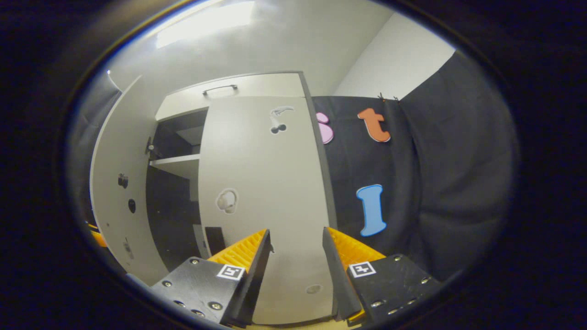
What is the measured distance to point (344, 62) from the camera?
150.8 cm

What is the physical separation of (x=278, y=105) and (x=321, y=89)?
7.671 ft

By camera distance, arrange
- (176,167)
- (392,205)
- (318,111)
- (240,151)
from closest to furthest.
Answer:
(240,151) < (176,167) < (392,205) < (318,111)

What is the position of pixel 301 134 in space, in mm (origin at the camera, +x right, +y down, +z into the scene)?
(15, -88, 324)

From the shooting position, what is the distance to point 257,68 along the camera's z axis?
1.37 m

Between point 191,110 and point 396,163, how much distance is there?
102.3cm

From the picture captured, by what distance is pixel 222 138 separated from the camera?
281mm

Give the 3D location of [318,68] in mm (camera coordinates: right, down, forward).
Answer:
(350, -1621, 1645)

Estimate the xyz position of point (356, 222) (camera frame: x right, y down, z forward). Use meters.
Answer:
(0.319, 0.316, 0.671)

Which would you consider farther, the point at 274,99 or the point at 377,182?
the point at 377,182

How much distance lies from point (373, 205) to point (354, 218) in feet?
0.44

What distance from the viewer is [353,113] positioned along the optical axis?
846 mm

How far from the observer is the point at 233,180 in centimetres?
26.4

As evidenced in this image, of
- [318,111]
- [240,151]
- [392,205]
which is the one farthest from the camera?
[318,111]

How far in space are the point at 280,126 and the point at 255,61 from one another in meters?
1.65

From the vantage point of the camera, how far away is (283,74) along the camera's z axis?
0.41 metres

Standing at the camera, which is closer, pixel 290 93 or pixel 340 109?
pixel 290 93

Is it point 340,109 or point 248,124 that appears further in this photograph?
point 340,109

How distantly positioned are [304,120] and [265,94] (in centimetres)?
16.8

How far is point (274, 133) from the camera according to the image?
0.31 meters

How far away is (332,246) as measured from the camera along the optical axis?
10.8cm

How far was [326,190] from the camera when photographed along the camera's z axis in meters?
0.30

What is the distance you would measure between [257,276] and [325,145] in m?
0.76
